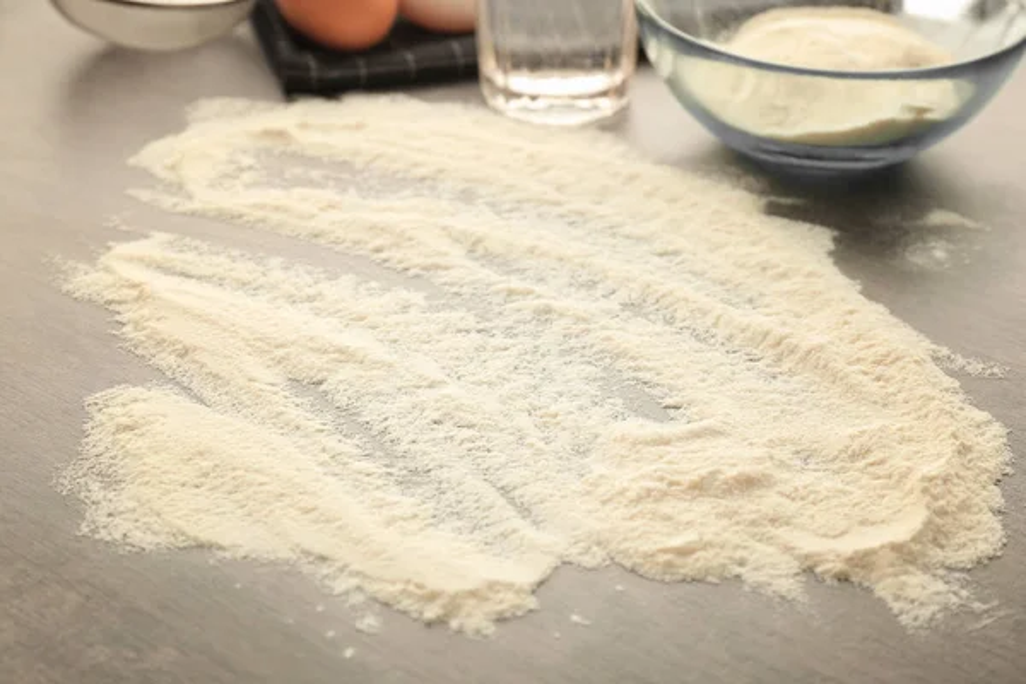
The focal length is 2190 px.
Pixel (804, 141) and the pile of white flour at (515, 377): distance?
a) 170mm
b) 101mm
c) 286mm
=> a)
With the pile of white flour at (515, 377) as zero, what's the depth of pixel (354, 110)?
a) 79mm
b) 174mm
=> b)
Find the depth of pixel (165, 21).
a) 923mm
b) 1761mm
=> a)
